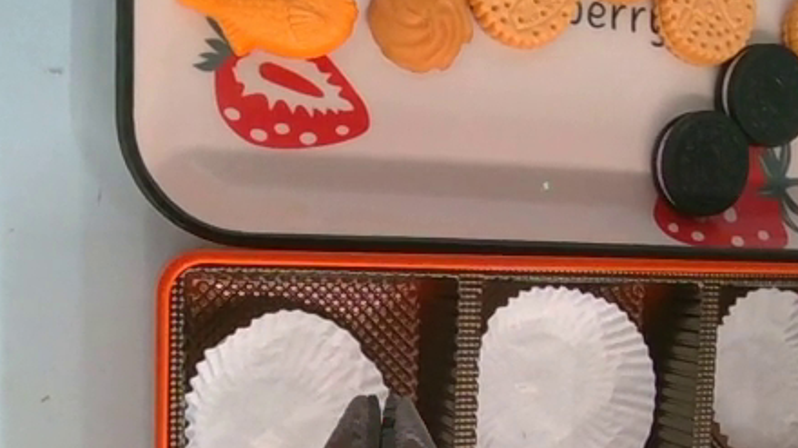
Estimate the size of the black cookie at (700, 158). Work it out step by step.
Real size ≈ 4.6 cm
Opposite edges: (700, 111), (700, 216)
Size in pixels = 216 - 111 = 105 px
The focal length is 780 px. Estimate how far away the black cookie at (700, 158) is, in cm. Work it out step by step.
Depth = focal length * real size / size in pixels = 780 * 4.6 / 105 = 34.2 cm
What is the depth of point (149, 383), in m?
0.294
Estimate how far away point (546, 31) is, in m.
0.316
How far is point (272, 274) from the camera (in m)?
0.291
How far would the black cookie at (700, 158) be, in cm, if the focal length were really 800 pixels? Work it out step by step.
Depth = focal length * real size / size in pixels = 800 * 4.6 / 105 = 35.0 cm
